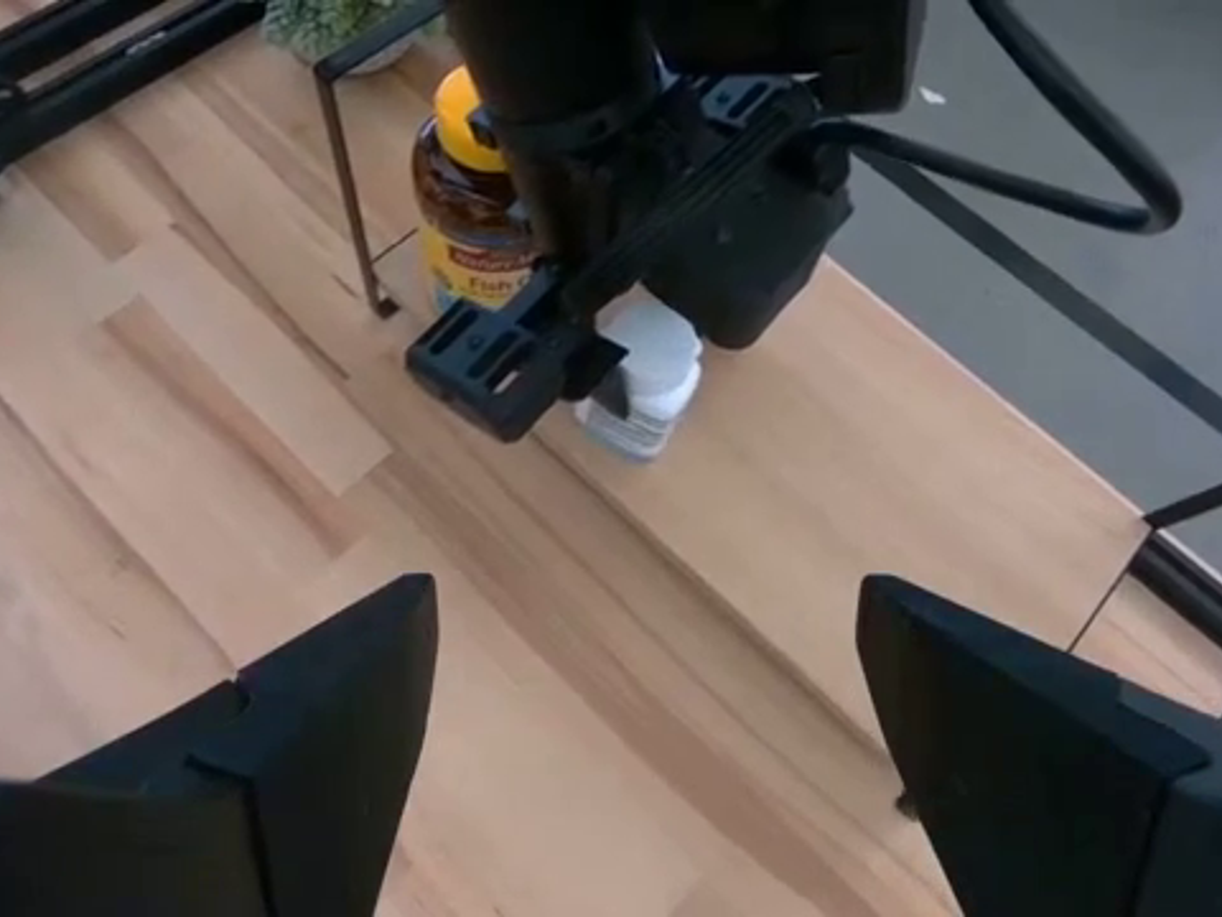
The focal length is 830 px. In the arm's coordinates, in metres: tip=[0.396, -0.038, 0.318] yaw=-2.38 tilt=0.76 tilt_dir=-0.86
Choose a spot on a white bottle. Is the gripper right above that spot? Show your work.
White bottle: at (663, 342)
Spot straight below the gripper: (570, 759)
Gap right in the picture ~ 0.034 m
Gap up in the picture ~ 0.163 m
Picture right, in the arm's axes = (cos(yaw), sin(yaw)) = (cos(-2.38), sin(-2.38)) = (-0.724, -0.690)
Picture up, in the arm's axes = (-sin(yaw), cos(yaw)) = (0.690, -0.724)
Move = gap right * picture right + gap up * picture up = 0.034 * (-0.724, -0.690) + 0.163 * (0.690, -0.724) = (0.088, -0.141) m
New position = tip + move = (0.396, -0.038) + (0.088, -0.141) = (0.484, -0.179) m
Distance to move = sqrt(0.088**2 + (-0.141)**2) = 0.166 m
Lined up (within 0.02 m)? 0.166 >= 0.02, so no
